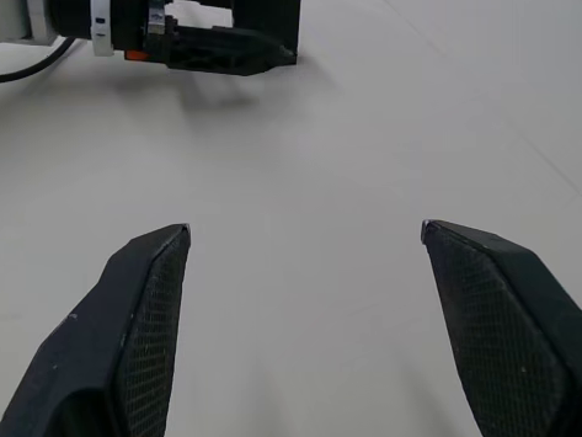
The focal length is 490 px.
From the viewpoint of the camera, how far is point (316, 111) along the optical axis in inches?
12.10

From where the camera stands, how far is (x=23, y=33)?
26.5cm

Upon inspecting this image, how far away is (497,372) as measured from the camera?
76 millimetres

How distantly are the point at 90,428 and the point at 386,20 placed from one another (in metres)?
0.39

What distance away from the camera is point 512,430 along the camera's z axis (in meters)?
0.07

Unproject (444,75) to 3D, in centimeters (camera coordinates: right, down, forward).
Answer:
(10.8, -10.1, 34.4)

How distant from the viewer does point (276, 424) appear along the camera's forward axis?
0.592 ft

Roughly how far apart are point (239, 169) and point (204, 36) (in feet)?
0.26

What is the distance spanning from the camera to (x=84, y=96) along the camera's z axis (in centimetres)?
29.8

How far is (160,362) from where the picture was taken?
0.08 metres

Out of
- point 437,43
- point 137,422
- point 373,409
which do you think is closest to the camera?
point 137,422

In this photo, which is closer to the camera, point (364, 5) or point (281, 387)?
point (281, 387)

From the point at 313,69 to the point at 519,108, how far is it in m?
0.14

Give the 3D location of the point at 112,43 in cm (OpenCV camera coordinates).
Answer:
(-10.2, -10.0, 26.7)

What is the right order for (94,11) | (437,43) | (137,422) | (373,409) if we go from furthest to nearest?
(437,43)
(94,11)
(373,409)
(137,422)

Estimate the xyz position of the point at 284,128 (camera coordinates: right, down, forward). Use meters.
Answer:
(-0.004, -0.055, 0.294)

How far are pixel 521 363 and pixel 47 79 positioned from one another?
325 millimetres

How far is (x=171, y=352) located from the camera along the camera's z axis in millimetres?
85

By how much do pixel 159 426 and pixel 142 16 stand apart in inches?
9.53

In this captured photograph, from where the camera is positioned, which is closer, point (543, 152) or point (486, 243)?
point (486, 243)

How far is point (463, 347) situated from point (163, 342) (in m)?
0.05

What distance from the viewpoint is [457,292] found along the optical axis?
0.300ft

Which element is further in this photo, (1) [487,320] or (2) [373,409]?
(2) [373,409]
